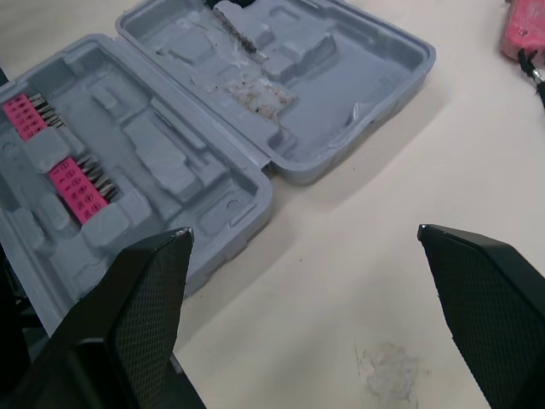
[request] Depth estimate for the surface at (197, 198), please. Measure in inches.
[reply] 6.9
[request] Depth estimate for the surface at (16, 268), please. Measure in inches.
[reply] 6.2
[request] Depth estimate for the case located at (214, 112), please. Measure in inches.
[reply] 7.7
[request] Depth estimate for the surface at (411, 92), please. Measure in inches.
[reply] 7.4
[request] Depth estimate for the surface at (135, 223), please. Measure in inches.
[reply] 6.6
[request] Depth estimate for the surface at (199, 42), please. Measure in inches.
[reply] 9.6
